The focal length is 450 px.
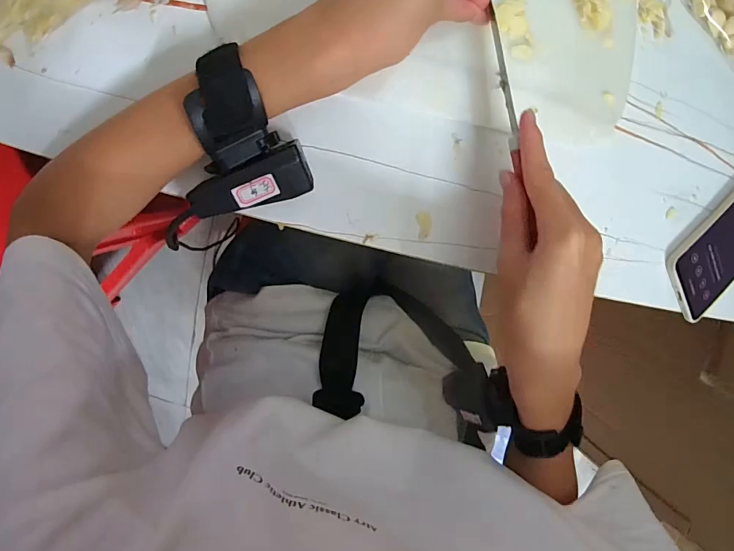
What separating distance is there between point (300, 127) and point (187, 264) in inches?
31.78

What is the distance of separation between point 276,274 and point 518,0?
0.309 m

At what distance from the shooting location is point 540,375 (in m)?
0.237

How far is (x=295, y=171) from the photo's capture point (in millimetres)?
239

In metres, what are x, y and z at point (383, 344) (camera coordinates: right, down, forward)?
(0.014, 0.061, 0.392)

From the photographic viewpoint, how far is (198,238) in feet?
3.129

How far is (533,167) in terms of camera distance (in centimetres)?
22.5

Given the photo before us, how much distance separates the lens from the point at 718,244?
31.2 cm

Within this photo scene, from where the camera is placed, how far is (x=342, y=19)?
0.182 m

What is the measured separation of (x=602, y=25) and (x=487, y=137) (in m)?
0.131

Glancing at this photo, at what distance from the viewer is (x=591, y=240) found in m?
0.213

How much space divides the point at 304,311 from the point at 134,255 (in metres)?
0.536

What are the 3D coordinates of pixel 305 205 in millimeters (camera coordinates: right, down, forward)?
(-38, -42, 272)

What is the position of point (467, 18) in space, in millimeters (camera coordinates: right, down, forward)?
(57, -156, 235)

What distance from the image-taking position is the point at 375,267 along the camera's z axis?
1.480 ft

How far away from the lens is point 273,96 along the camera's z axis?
199 mm
